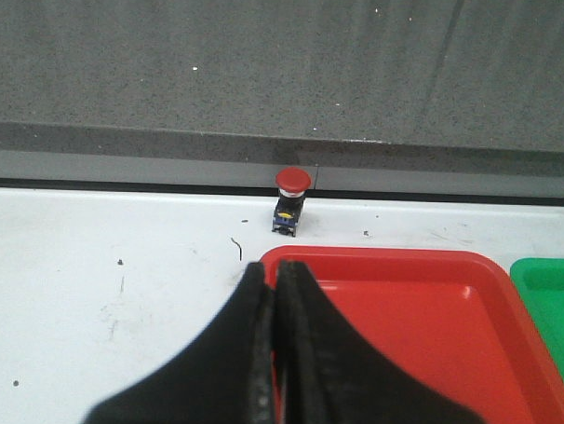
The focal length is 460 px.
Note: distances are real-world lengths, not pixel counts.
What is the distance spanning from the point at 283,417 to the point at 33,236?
50.0 centimetres

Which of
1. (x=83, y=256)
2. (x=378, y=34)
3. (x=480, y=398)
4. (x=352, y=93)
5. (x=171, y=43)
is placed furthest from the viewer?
(x=378, y=34)

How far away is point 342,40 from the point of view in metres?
0.739

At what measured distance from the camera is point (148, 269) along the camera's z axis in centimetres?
48.8

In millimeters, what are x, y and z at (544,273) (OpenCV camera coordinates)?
(282, 65, 499)

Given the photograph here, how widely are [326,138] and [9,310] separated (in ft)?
1.206

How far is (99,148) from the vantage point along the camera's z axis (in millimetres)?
527

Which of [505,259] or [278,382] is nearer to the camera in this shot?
[278,382]

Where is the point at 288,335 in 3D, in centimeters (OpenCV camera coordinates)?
(0.1, 2.5, 9.6)

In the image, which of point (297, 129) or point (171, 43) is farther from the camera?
point (171, 43)

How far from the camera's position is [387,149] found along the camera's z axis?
0.538m

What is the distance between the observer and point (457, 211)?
59.8cm

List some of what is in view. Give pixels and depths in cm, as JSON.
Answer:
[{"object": "red tray", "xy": [399, 323], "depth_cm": 46.1}, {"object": "red button", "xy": [291, 200], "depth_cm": 50.3}]

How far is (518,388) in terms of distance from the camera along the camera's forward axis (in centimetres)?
42.0

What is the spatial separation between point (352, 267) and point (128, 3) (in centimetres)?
61.1

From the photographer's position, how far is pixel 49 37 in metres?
0.655

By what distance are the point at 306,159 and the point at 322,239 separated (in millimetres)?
96

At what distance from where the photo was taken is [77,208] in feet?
1.788
